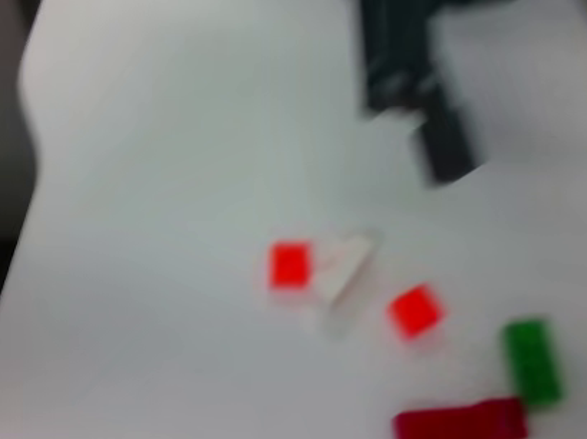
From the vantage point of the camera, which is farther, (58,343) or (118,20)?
(118,20)

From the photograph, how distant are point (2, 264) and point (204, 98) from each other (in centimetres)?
77.5

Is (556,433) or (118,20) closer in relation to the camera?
(556,433)

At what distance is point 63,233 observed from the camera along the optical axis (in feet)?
1.213

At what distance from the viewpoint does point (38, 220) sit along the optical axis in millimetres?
371

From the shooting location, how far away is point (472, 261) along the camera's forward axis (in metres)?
0.374

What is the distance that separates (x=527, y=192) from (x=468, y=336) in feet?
0.237

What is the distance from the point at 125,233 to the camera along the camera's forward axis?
37.1 centimetres

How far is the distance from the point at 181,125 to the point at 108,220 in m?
0.056

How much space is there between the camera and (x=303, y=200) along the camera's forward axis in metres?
0.381

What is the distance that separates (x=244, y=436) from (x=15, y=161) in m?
0.675

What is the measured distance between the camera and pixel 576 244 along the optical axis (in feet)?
1.246

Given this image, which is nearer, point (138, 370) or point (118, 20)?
point (138, 370)

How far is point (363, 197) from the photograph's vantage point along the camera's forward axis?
383mm

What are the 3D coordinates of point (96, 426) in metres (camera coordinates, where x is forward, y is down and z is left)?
(0.340, 0.081, 0.077)

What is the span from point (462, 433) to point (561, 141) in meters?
0.143

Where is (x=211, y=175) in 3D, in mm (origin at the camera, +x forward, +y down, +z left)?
(384, -19, 36)

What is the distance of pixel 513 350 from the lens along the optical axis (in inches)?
13.83

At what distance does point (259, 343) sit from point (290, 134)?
9.8 centimetres

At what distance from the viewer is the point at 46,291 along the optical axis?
0.359 m

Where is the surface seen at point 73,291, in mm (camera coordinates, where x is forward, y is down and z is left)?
(360, 30, 91)
